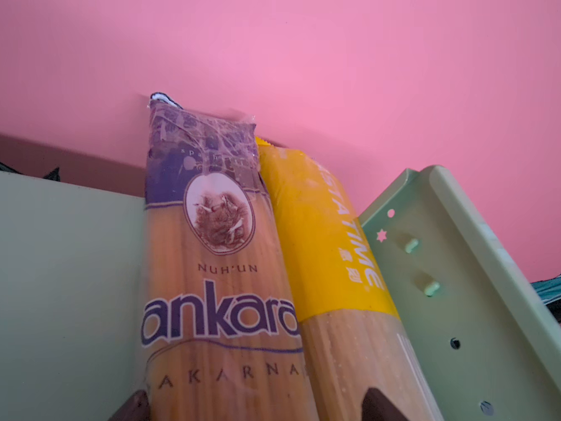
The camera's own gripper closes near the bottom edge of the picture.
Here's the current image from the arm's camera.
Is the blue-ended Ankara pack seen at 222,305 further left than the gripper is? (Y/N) Y
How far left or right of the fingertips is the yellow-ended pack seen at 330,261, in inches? Right 1.8 in
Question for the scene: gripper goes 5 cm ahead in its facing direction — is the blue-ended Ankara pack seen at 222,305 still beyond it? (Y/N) N
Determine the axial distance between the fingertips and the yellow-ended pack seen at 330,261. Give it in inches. ~3.1 in
